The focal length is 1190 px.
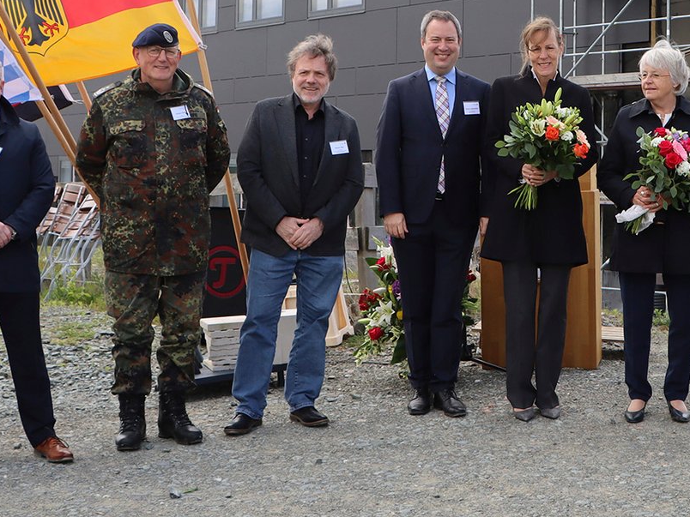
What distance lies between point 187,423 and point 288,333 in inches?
58.6

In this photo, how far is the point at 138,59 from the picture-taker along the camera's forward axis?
18.8 feet

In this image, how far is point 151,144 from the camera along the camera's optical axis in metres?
5.65

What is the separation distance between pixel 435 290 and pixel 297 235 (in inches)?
33.1

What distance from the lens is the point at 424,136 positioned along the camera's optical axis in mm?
6230

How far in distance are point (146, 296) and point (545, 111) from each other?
208 centimetres

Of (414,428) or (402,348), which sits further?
(402,348)

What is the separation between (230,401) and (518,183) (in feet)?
7.22

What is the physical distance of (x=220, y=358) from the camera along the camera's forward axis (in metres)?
7.51

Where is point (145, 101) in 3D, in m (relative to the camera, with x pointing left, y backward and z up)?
(0.91, -5.70, 0.73)

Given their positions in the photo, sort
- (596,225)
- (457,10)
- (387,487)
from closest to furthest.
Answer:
(387,487), (596,225), (457,10)

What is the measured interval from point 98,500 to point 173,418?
1002 millimetres

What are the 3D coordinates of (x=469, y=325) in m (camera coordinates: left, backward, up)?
(-0.85, -8.17, -0.46)

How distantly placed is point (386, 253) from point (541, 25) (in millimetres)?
2543

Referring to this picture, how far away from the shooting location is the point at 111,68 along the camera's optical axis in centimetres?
801

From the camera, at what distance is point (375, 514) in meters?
4.54

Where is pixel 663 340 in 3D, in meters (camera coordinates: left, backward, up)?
(-2.46, -9.01, -0.65)

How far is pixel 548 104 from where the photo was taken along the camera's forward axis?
229 inches

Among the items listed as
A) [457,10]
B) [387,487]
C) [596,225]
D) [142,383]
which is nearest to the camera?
[387,487]

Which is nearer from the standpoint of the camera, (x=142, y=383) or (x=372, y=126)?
(x=142, y=383)

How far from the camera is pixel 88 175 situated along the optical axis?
19.1ft

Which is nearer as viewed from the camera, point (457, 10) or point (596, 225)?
point (596, 225)

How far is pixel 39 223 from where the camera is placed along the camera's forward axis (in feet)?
18.7
